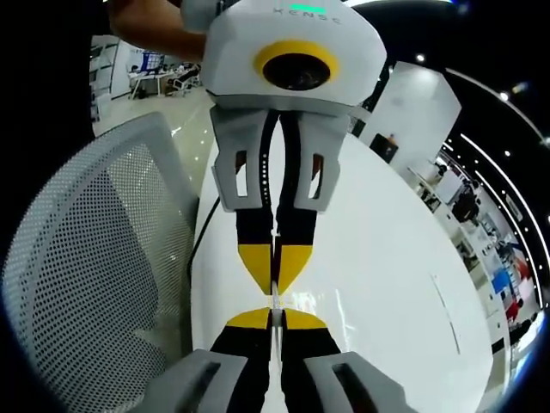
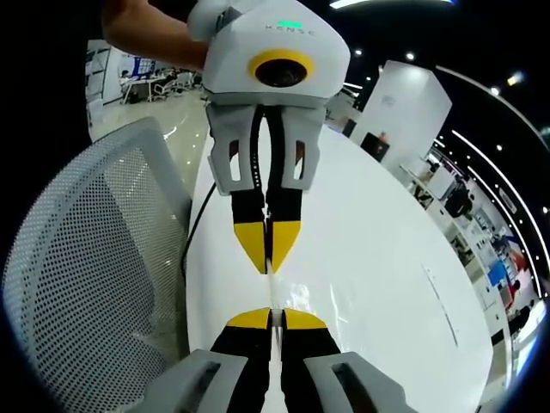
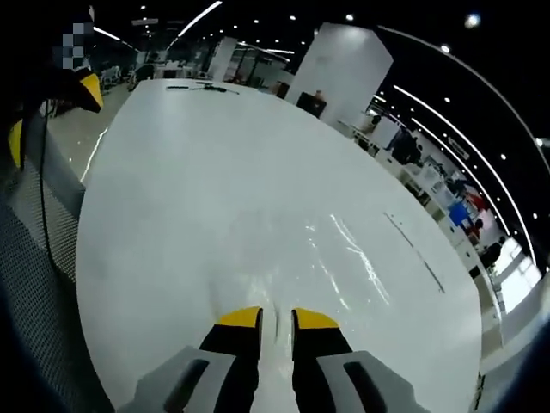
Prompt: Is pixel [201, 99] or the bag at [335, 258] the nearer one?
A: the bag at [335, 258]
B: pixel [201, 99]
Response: A

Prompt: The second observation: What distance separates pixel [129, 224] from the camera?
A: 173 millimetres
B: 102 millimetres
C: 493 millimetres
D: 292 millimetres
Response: A

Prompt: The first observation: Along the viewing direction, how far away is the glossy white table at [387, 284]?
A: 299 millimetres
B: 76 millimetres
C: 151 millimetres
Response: A

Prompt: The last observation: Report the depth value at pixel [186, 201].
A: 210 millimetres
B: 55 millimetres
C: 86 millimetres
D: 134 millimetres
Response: A

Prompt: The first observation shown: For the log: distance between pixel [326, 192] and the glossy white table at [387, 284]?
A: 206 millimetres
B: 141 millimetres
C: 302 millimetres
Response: C

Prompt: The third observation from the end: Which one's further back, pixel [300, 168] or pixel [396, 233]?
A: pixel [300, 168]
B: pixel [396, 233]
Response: B

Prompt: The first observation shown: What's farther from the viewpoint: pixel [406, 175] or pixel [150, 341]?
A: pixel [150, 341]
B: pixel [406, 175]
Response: B

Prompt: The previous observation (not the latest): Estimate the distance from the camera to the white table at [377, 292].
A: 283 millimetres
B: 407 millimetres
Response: A

